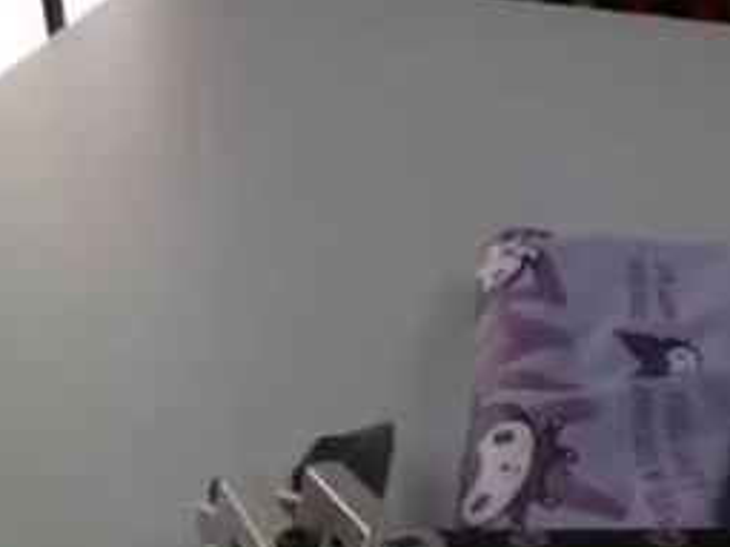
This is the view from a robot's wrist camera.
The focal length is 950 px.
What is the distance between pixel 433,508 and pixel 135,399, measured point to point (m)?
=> 0.087
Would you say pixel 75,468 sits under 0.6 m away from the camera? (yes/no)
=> Yes
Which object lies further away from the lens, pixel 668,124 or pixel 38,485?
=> pixel 668,124
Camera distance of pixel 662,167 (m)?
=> 0.380
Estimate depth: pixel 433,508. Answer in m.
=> 0.244
